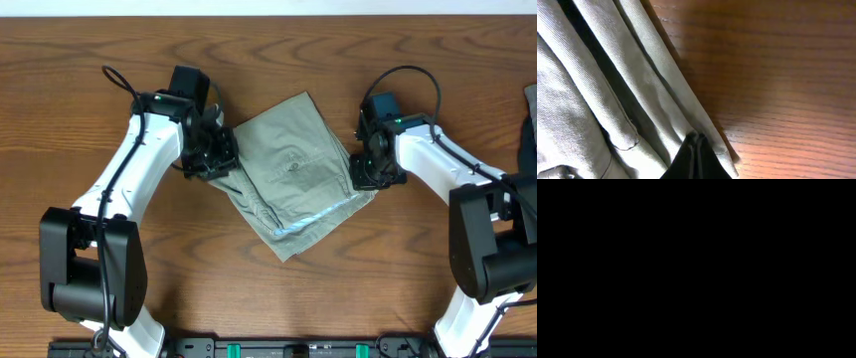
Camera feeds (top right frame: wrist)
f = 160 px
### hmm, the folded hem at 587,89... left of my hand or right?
left

